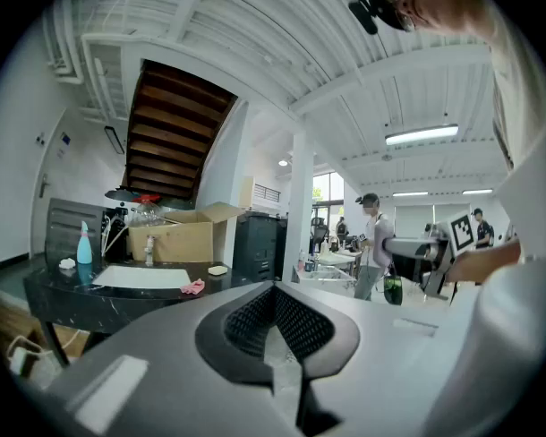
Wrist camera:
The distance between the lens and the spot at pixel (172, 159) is 1.74 m.
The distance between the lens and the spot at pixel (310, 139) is 1.80 m.
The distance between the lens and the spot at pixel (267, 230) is 1.60 m.
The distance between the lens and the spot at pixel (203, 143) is 1.79 m.
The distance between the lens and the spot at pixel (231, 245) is 1.24 m.
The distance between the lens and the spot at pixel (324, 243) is 2.09 m.
